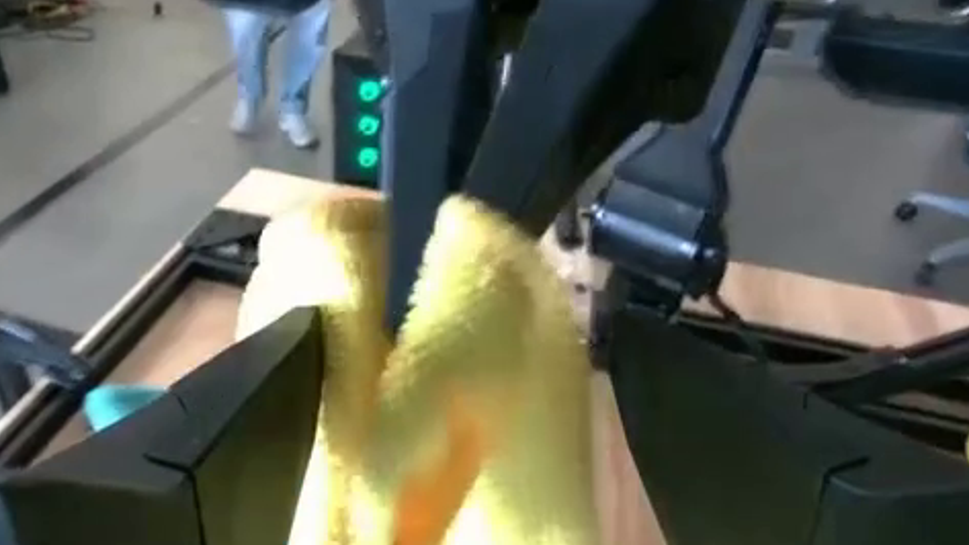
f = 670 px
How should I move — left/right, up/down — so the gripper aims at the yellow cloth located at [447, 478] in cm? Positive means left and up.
(0.5, -1.1)
